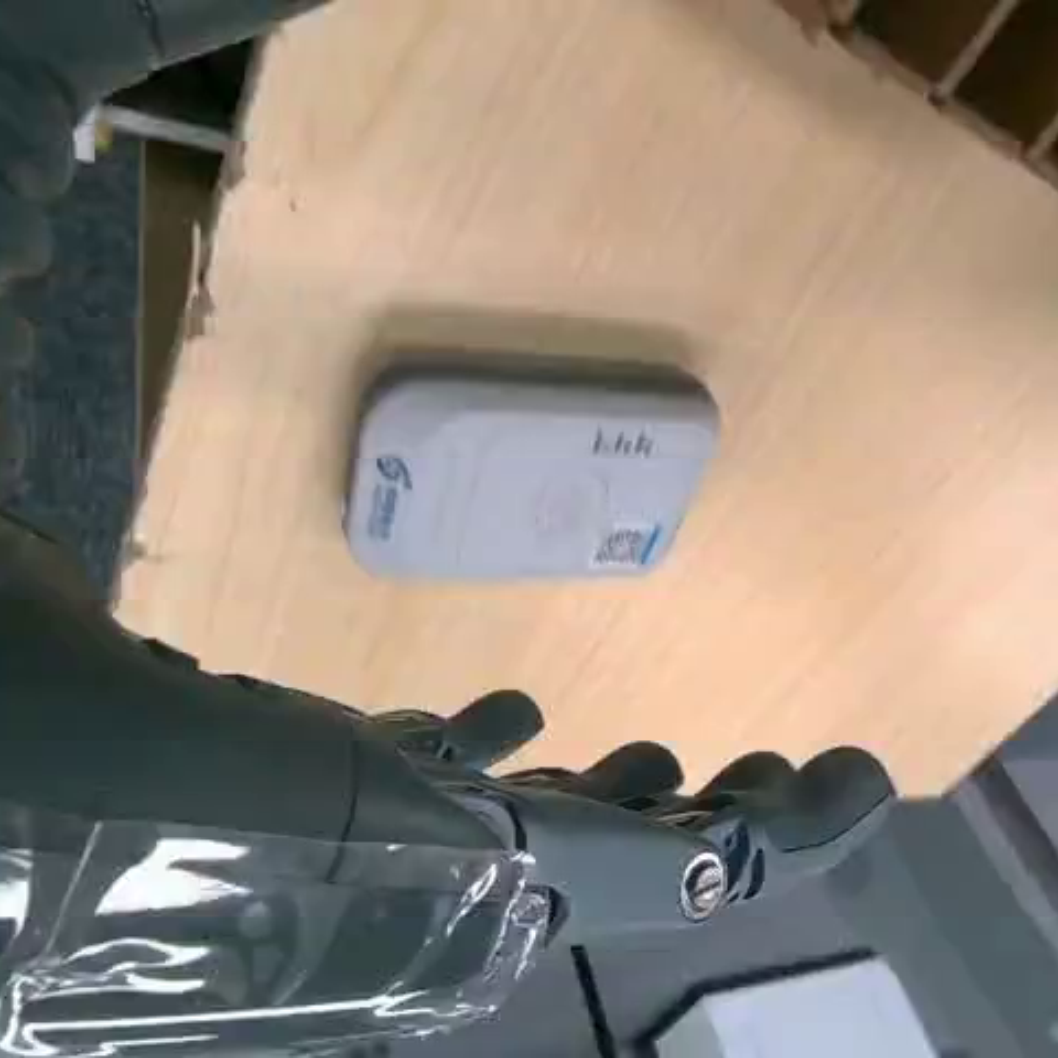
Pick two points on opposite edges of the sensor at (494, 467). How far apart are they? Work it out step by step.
Real size ≈ 12.6 cm
Opposite edges: (351, 461), (701, 478)
Size in the image = √((701 - 351)² + (478 - 461)²) = 350 px
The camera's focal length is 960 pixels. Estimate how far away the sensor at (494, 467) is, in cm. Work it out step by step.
Depth = focal length · real size / size in the image = 960 · 12.6 / 350 = 34.6 cm
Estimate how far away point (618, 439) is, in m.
0.332
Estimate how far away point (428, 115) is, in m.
0.257
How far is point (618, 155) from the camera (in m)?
0.286
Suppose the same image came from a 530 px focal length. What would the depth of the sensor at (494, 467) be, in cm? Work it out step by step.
Depth = focal length · real size / size in the image = 530 · 12.6 / 350 = 19.1 cm
